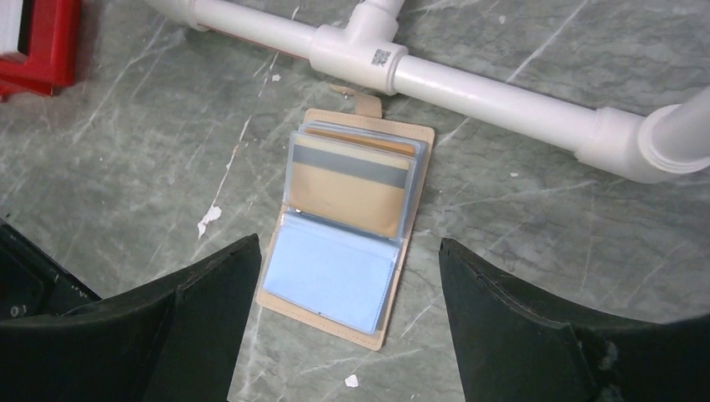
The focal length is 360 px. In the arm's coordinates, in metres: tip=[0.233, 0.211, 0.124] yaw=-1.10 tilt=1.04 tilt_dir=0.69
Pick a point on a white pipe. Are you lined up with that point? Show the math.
White pipe: at (526, 112)
Where the gripper would land if lowered straight down: (409, 245)
Error right in the image ≈ 0.077 m
Error up in the image ≈ 0.079 m
Image right, in the arm's axes = (cos(yaw), sin(yaw)) = (cos(-1.10), sin(-1.10)) = (0.454, -0.891)
Image up, in the arm's axes = (-sin(yaw), cos(yaw)) = (0.891, 0.454)
Move = error right · image right + error up · image up = 0.077 · (0.454, -0.891) + 0.079 · (0.891, 0.454) = (0.105, -0.033) m
Goal = tip + move = (0.233, 0.211) + (0.105, -0.033) = (0.338, 0.178) m
Distance to move = √(0.105² + (-0.033)²) = 0.110 m
Lined up (within 0.02 m)? 0.110 ≥ 0.02, so no
